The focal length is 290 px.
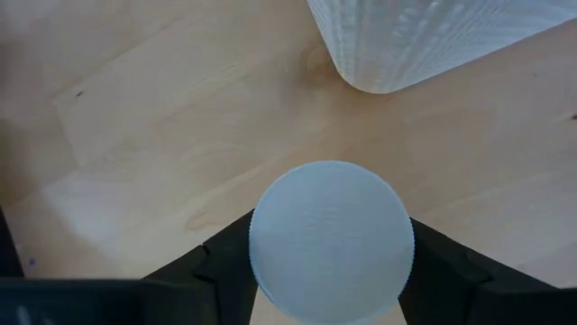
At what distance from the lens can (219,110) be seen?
155mm

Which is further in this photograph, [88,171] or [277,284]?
[88,171]

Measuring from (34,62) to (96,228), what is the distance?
0.108 m

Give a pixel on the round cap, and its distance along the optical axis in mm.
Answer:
(330, 208), 76 mm

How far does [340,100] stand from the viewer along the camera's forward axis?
0.473 feet

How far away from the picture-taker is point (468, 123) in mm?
134

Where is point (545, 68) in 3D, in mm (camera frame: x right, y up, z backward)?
(113, 43, -129)

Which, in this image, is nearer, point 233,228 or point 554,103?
point 233,228

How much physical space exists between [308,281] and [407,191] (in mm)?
84

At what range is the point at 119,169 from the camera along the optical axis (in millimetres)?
163

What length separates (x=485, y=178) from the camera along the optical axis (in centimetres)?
13.2

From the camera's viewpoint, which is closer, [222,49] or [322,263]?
[322,263]

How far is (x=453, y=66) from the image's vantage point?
13.2 cm

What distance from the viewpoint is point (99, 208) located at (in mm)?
165

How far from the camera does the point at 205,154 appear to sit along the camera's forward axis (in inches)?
6.12

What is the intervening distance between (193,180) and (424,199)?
4.59 inches

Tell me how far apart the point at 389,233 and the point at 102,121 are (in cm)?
16.7

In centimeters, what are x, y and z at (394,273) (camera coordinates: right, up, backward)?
(2.6, -2.7, -7.3)
